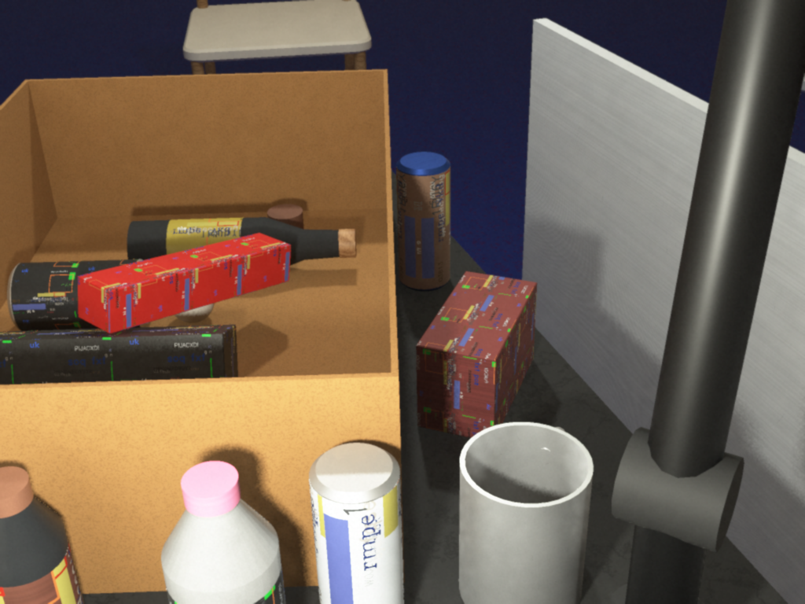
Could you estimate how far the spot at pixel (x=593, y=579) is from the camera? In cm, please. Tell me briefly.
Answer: 68.6 centimeters, roughly.
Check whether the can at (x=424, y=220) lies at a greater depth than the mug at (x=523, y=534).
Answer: yes
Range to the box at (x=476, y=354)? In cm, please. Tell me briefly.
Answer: Somewhere near 78.2 centimeters.
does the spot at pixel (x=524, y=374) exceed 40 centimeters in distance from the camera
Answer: yes
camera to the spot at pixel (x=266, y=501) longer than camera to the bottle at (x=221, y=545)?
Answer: yes
